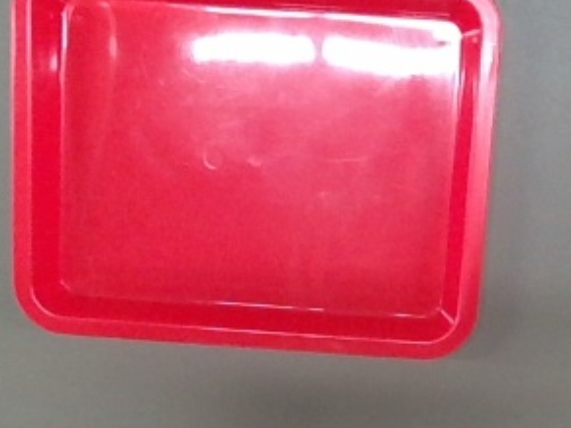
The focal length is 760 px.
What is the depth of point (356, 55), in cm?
53.9
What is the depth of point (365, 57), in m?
0.539
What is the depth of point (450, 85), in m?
0.540
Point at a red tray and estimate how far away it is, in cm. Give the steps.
Pixel: (254, 142)
Edge pixels: (15, 139), (487, 169)
Span in the image = √((487 - 15)² + (169 - 139)²) = 473 px
Actual span ≈ 32.7 cm
Distance from the camera = focal length · actual span / span in the image = 760 · 32.7 / 473 = 52.5 cm
